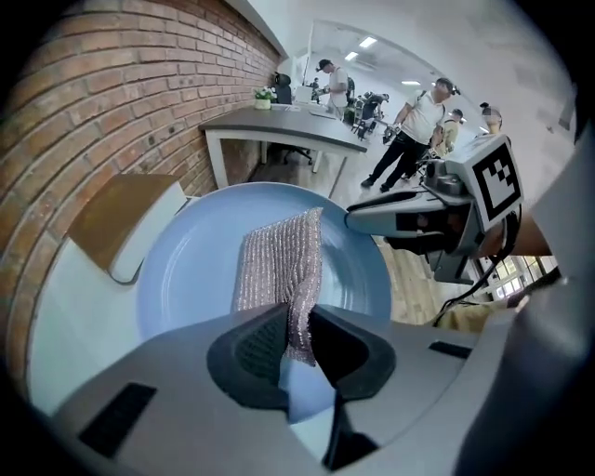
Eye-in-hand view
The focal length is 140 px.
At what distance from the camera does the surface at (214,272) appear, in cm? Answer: approximately 14.7 cm
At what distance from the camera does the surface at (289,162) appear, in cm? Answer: approximately 200.5 cm
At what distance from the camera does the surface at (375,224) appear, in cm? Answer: approximately 14.3 cm
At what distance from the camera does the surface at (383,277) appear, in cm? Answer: approximately 14.2 cm
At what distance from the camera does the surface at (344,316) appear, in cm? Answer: approximately 7.4 cm
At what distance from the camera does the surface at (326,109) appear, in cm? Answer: approximately 218.5 cm
